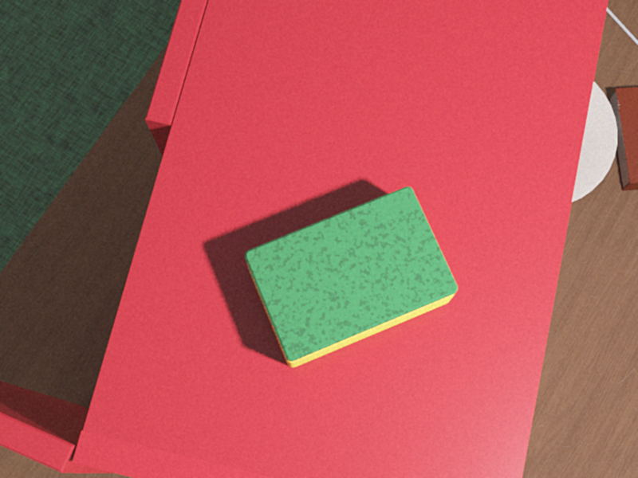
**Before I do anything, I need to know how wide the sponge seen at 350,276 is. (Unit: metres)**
0.059

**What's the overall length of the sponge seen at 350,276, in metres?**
0.088

